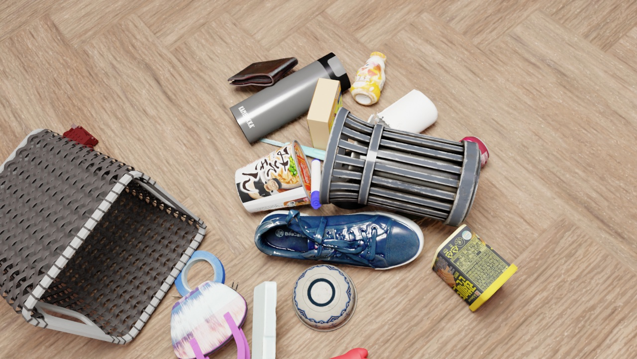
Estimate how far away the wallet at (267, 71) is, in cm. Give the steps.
Opposite edges: (227, 79), (292, 69)
Real size across the line of sight ≈ 13.6 cm
Apparent size = √((292 − 227)² + (79 − 69)²) = 66 px
Focal length ≈ 460 px
Distance from the camera = focal length × real size ÷ apparent size = 460 × 13.6 ÷ 66 = 94.8 cm
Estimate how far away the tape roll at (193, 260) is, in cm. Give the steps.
Opposite edges: (174, 282), (223, 266)
Real size across the line of sight ≈ 9.5 cm
Apparent size = √((223 − 174)² + (282 − 266)²) = 52 px
Distance from the camera = focal length × real size ÷ apparent size = 460 × 9.5 ÷ 52 = 84.0 cm
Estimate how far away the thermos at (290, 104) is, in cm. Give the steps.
Opposite edges: (239, 127), (343, 67)
Real size across the line of sight ≈ 24.4 cm
Apparent size = √((343 − 239)² + (127 − 67)²) = 120 px
Distance from the camera = focal length × real size ÷ apparent size = 460 × 24.4 ÷ 120 = 93.5 cm
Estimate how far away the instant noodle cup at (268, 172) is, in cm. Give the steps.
Opposite edges: (239, 197), (309, 169)
Real size across the line of sight ≈ 14.1 cm
Apparent size = √((309 − 239)² + (197 − 169)²) = 75 px
Distance from the camera = focal length × real size ÷ apparent size = 460 × 14.1 ÷ 75 = 86.5 cm
